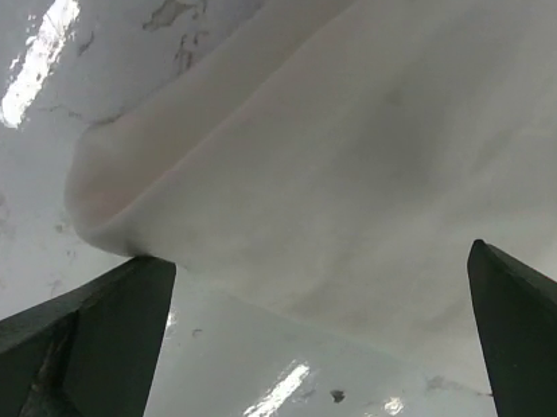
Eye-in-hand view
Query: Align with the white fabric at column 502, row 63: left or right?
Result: right
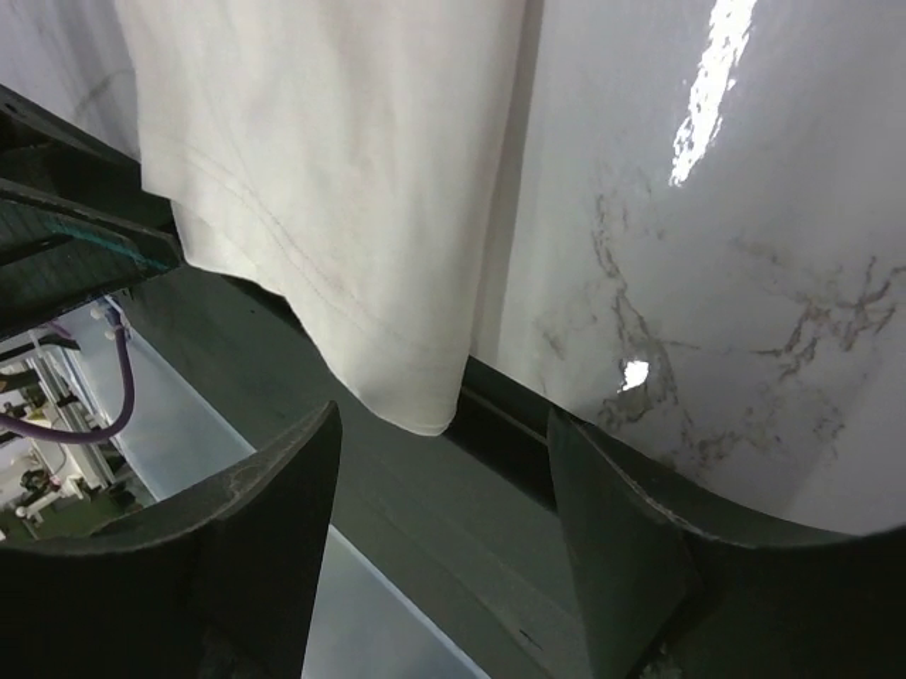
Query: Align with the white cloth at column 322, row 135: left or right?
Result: left
